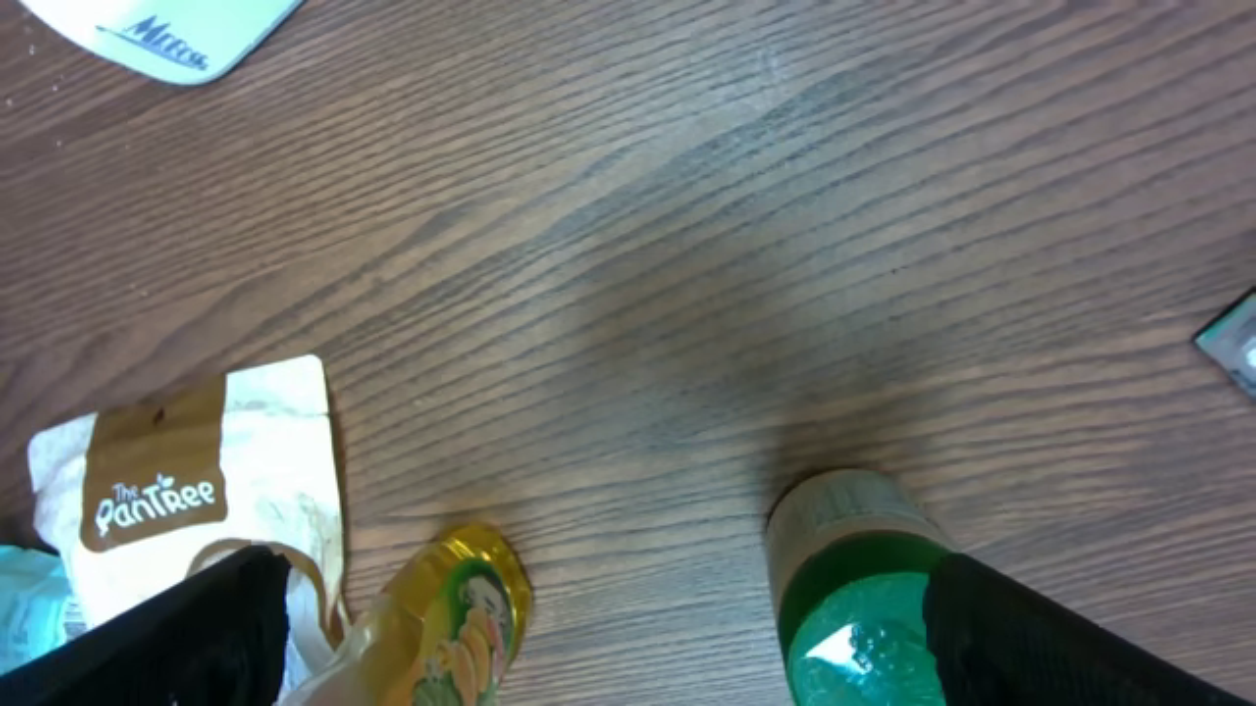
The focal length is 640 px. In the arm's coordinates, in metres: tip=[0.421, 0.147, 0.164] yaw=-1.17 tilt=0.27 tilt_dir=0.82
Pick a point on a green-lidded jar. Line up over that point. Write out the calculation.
Green-lidded jar: pixel (856, 546)
Spot straight below the gripper: (671, 363)
Gap right in the picture ~ 0.060 m
Gap up in the picture ~ -0.041 m
Picture right, in the arm's axes = (cos(yaw), sin(yaw)) = (cos(-1.17), sin(-1.17)) = (0.390, -0.921)
Picture up, in the arm's axes = (-sin(yaw), cos(yaw)) = (0.921, 0.390)
Move = gap right * picture right + gap up * picture up = 0.060 * (0.390, -0.921) + (-0.041) * (0.921, 0.390) = (-0.014, -0.071) m
Target = tip + move = (0.421, 0.147) + (-0.014, -0.071) = (0.407, 0.076) m
Length of the move = sqrt((-0.014)**2 + (-0.071)**2) = 0.072 m
Lined up before the move (within 0.02 m)? 0.072 >= 0.02, so no
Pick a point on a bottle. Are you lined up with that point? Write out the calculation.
Bottle: pixel (428, 648)
Spot straight below the gripper: (671, 363)
Gap right in the picture ~ -0.077 m
Gap up in the picture ~ -0.086 m
Picture right, in the arm's axes = (cos(yaw), sin(yaw)) = (cos(-1.17), sin(-1.17)) = (0.390, -0.921)
Picture up, in the arm's axes = (-sin(yaw), cos(yaw)) = (0.921, 0.390)
Move = gap right * picture right + gap up * picture up = -0.077 * (0.390, -0.921) + (-0.086) * (0.921, 0.390) = (-0.109, 0.037) m
Target = tip + move = (0.421, 0.147) + (-0.109, 0.037) = (0.312, 0.184) m
Length of the move = sqrt((-0.109)**2 + 0.037**2) = 0.115 m
Lined up (within 0.02 m)? 0.115 >= 0.02, so no
